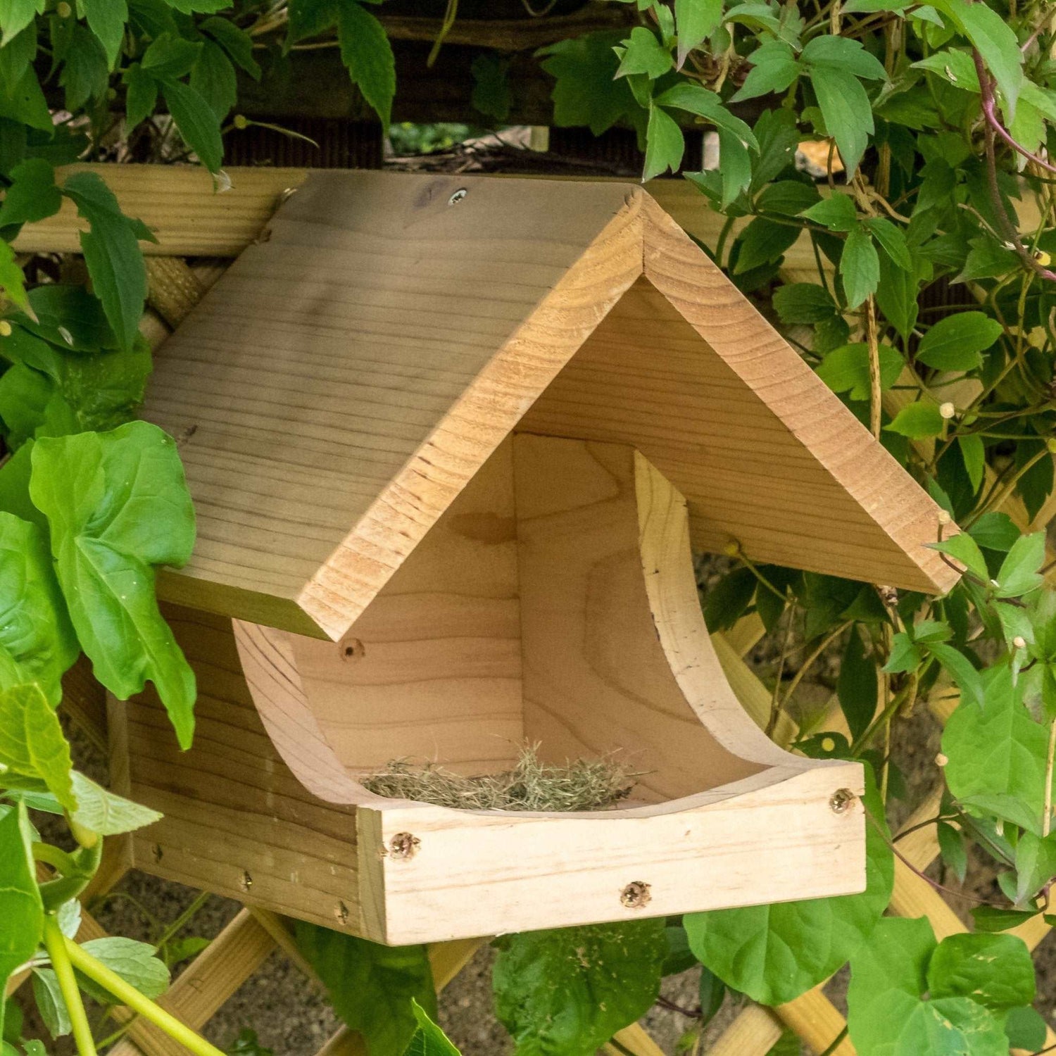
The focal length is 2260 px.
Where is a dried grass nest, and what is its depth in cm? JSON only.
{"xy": [510, 785], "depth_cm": 73.1}
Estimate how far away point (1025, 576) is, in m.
0.676
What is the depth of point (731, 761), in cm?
70.0
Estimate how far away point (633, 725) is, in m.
0.736
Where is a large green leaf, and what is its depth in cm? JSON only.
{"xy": [118, 551], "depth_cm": 61.3}
